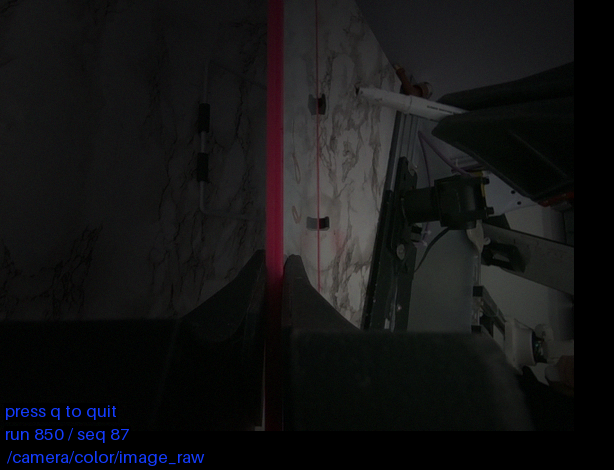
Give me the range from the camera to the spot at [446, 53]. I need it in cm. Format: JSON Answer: {"result_cm": 69.1}
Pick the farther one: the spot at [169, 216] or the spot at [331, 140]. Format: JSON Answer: {"result": "spot at [331, 140]"}
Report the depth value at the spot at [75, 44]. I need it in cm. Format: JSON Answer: {"result_cm": 25.2}
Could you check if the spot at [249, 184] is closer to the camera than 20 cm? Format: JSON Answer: {"result": false}
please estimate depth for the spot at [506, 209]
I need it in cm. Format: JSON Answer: {"result_cm": 52.8}
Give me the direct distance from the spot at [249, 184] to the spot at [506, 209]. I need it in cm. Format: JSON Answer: {"result_cm": 40.3}
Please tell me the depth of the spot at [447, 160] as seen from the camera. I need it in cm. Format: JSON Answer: {"result_cm": 86.2}
